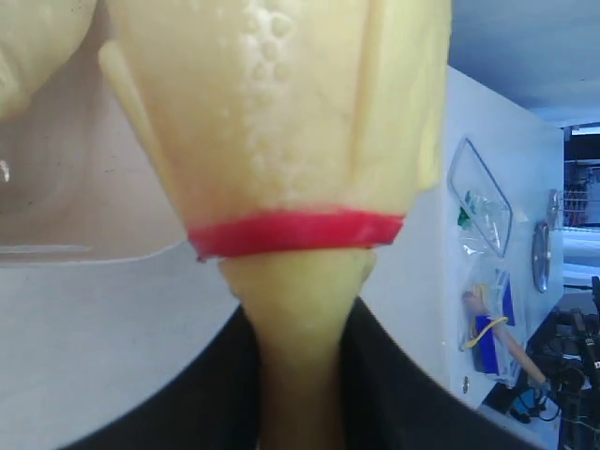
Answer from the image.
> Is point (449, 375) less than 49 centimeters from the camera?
no
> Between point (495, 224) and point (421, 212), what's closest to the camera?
point (421, 212)
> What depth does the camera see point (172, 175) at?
8.7 centimeters
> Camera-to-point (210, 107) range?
7.8 centimeters
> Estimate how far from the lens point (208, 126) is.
7.9 centimeters
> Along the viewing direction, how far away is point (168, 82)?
7.9 centimeters
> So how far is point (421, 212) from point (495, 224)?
31.0 centimeters
